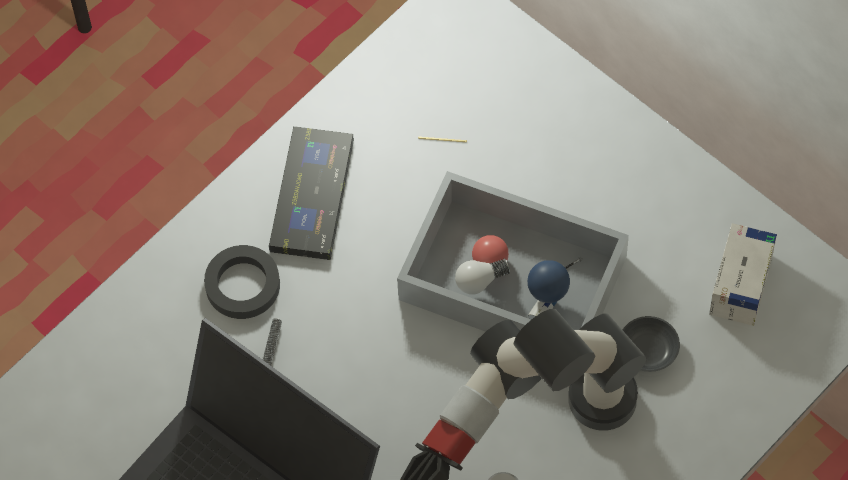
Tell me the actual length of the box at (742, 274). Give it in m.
0.14 metres
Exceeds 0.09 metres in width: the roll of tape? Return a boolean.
true
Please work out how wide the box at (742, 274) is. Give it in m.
0.07 metres
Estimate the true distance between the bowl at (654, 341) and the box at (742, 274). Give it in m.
0.17 metres
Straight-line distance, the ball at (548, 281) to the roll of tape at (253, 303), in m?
0.46 metres
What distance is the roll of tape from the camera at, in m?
4.17 metres
